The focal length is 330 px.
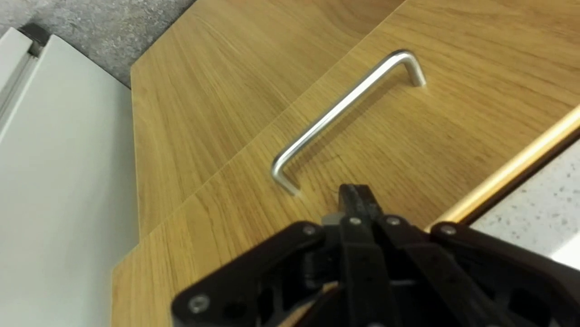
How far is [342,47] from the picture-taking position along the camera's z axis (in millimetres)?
325

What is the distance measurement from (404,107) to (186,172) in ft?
0.794

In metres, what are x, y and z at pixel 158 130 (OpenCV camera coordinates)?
(-0.186, -0.047, 0.466)

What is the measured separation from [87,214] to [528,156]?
0.445 metres

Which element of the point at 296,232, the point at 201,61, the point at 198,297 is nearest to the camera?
the point at 198,297

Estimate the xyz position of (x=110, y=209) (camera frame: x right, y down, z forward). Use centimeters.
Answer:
(-24.3, 6.1, 44.8)

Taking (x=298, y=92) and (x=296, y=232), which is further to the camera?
(x=298, y=92)

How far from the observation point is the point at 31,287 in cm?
29.0

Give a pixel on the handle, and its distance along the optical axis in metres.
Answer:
(336, 110), 0.218 metres

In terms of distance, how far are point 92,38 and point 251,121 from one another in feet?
2.157

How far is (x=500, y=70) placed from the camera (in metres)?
0.195

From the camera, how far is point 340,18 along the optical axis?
35.4 cm

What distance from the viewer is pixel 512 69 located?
0.191 m

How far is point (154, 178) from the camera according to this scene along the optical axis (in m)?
0.395

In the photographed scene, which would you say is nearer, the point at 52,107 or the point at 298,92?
the point at 298,92

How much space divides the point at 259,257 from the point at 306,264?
0.072 feet

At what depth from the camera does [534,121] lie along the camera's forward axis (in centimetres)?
16.9

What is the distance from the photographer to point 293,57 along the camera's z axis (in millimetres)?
366
